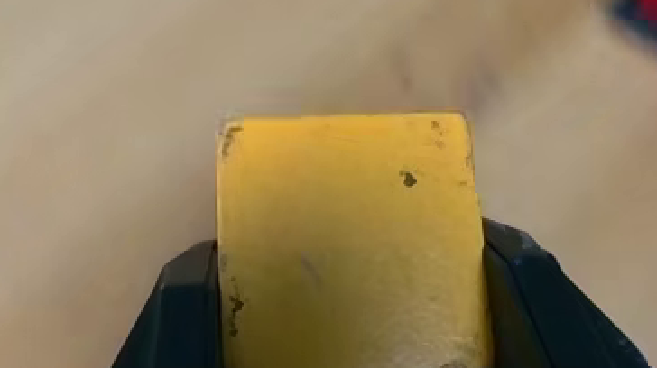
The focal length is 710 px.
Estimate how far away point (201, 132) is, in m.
0.194
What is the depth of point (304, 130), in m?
0.107
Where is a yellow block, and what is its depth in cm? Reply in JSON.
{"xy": [349, 235], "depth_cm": 10.2}
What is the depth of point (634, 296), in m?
0.164
